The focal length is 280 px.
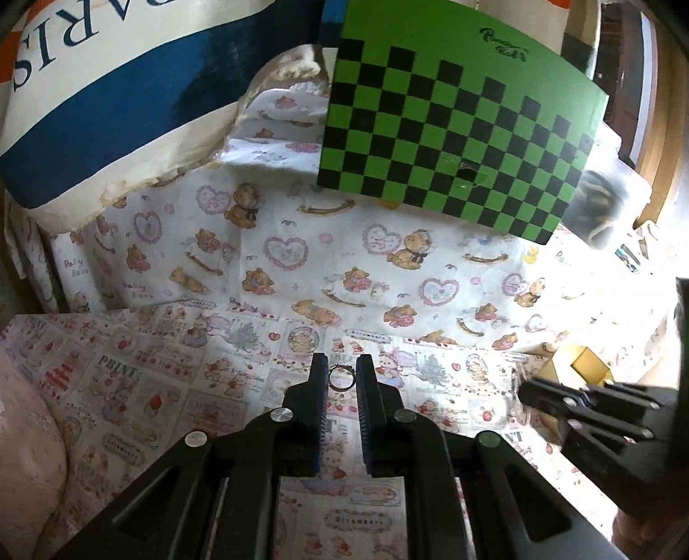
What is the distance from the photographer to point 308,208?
19.1 cm

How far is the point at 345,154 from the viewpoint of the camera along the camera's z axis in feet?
0.478

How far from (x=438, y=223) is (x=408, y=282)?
0.188 feet

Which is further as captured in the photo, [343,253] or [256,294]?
[256,294]

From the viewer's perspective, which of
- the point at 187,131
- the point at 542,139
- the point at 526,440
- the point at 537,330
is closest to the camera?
the point at 542,139

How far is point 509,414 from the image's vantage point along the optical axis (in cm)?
20.6

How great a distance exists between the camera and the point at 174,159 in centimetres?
16.3

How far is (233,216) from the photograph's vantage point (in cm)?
19.8

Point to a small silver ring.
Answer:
(341,378)

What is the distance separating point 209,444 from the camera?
2.26 inches

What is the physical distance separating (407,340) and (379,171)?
0.552 feet

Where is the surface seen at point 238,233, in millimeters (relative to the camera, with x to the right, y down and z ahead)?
(-84, -37, 207)

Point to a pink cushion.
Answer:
(12, 445)

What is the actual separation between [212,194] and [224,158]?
2.9 cm

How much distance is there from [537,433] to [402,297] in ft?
0.637

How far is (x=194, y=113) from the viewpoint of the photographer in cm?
14.4

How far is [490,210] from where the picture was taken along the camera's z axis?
15.9 centimetres

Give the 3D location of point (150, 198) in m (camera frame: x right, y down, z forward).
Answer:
(-0.159, -0.069, 0.182)

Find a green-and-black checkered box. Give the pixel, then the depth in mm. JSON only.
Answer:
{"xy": [458, 137], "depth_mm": 131}

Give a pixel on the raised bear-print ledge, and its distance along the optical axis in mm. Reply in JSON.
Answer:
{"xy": [294, 241], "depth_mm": 208}

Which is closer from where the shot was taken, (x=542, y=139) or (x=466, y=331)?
(x=542, y=139)
